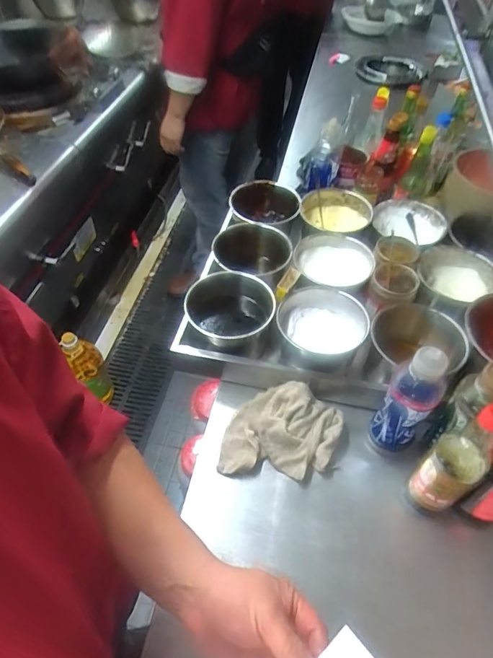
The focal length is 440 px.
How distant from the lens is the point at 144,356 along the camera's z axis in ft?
6.156

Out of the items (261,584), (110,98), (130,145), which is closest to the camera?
(261,584)

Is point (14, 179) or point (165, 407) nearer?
point (14, 179)

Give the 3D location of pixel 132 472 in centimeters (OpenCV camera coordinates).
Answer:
(-11.2, 14.0, 43.3)

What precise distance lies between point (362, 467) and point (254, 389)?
222 mm

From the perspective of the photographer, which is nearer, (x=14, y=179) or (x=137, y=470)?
(x=137, y=470)

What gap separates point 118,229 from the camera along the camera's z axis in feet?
5.950

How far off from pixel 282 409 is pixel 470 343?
1.094 feet

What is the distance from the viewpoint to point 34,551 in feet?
1.015

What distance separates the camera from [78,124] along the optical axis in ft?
4.962

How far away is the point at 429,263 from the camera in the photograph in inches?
35.96

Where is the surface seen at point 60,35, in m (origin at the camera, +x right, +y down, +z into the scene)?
(-0.669, -1.052, 1.587)

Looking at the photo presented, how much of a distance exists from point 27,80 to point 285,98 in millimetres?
1433

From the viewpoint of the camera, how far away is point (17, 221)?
144.9cm

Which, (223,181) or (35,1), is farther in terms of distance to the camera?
(35,1)

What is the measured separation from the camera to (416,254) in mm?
852

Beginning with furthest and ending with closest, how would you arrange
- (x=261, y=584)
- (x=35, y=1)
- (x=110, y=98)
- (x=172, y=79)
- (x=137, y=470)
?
(x=35, y=1), (x=110, y=98), (x=172, y=79), (x=137, y=470), (x=261, y=584)

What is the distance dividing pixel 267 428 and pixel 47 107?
144.7 cm

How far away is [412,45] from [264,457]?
2265mm

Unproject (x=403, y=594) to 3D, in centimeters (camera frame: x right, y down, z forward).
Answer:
(20.7, 35.0, 58.3)

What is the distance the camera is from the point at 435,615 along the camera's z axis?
56.6 cm

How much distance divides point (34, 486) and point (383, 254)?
75.4 cm

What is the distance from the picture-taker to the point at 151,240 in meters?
2.308
